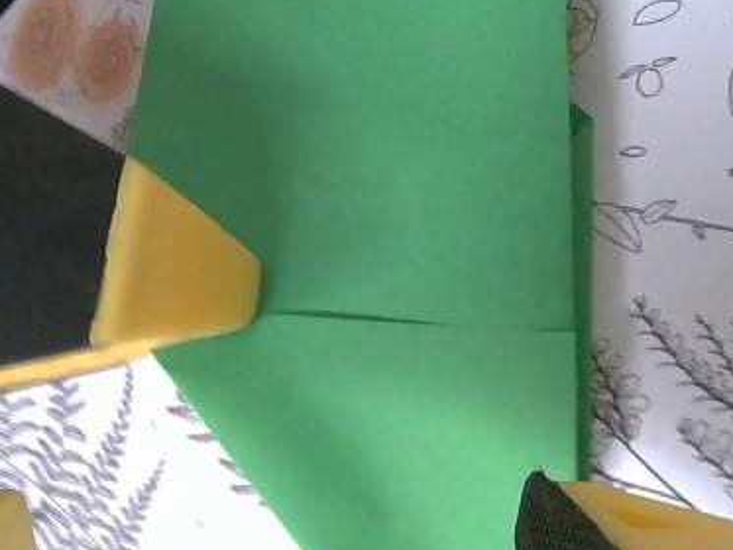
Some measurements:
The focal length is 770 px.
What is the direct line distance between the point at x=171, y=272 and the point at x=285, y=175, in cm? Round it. 4cm.
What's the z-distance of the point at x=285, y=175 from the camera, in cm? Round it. 18cm.
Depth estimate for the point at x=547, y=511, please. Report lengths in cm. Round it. 9cm.
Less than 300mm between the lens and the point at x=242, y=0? Yes.
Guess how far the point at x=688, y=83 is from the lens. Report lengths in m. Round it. 0.15m.
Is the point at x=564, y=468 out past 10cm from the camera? Yes.
